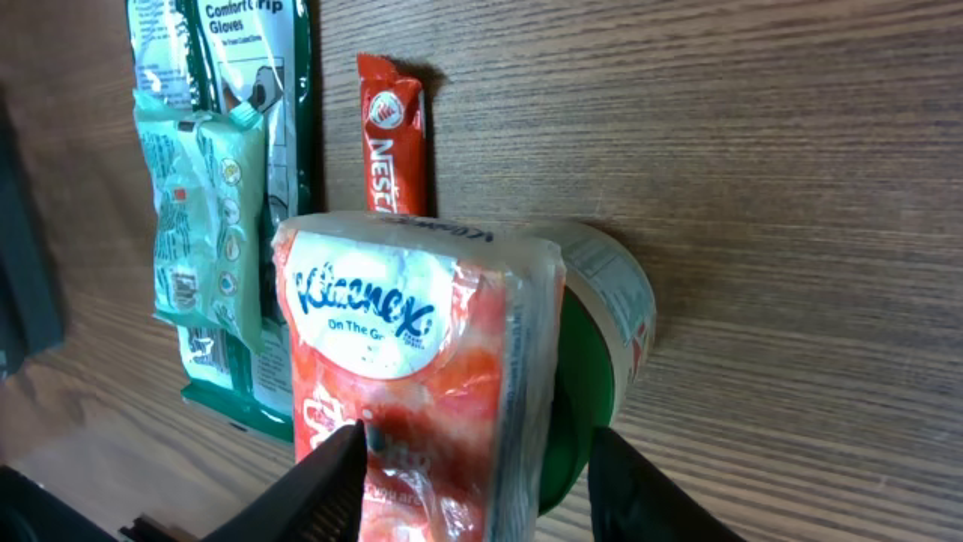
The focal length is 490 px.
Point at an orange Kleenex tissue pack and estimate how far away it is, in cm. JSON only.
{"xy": [419, 298], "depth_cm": 8.2}
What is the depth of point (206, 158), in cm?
23.0
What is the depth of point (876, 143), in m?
0.130
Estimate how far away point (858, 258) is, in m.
0.138
